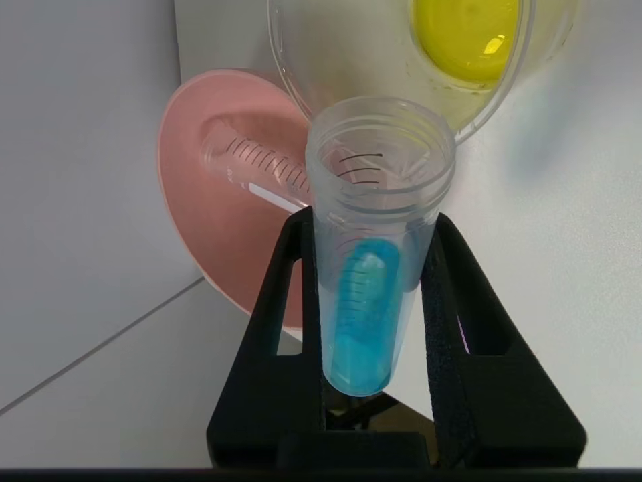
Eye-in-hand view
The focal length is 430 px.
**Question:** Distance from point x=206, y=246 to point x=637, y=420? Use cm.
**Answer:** 28.4

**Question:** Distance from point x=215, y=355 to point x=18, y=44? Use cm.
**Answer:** 39.5

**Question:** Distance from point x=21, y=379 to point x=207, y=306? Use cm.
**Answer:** 19.2

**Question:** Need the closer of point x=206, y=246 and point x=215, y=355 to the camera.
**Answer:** point x=206, y=246

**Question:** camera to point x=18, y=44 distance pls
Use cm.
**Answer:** 23.2

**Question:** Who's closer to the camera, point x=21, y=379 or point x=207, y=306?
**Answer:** point x=21, y=379

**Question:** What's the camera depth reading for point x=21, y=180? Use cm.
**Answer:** 26.2

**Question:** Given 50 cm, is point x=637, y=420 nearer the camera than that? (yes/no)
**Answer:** yes

